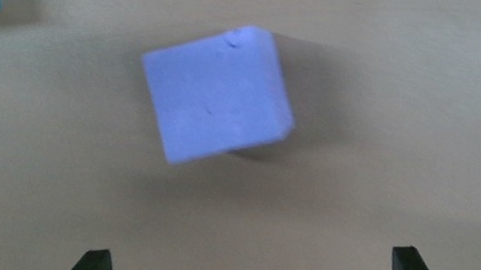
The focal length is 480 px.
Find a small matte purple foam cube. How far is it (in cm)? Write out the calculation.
Position in the image: (217, 86)
Endpoints: (205, 38), (232, 150)
Span in pixels = √((232 − 205)² + (150 − 38)²) = 115 px
True span ≈ 5.9 cm
Depth = focal length × true span ÷ span in pixels = 480 × 5.9 ÷ 115 = 24.6 cm
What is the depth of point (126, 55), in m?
0.31
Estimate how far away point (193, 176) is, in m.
0.31
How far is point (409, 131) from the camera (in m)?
0.29
